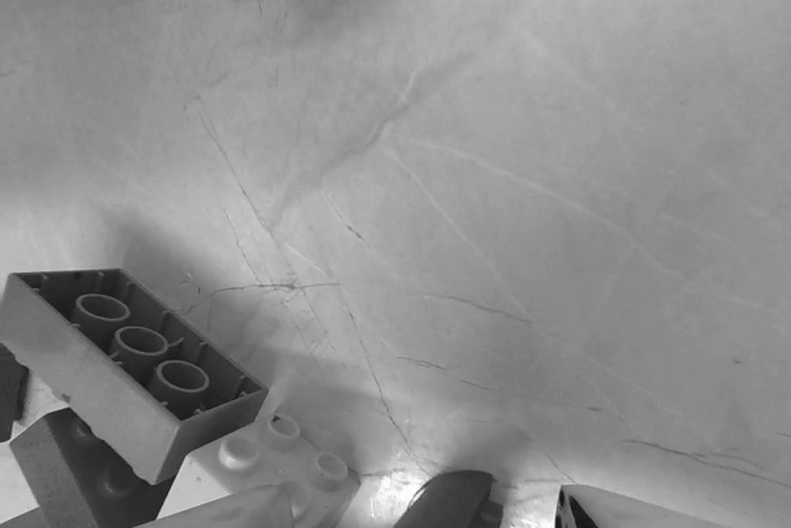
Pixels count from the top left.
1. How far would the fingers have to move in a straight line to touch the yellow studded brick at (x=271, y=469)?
0.046 m
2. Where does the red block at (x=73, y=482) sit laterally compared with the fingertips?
left by 0.088 m
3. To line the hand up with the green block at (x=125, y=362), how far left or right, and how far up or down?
left by 0.075 m, up by 0.005 m
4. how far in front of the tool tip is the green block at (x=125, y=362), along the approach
0.044 m
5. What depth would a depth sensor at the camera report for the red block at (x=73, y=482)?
0.130 m
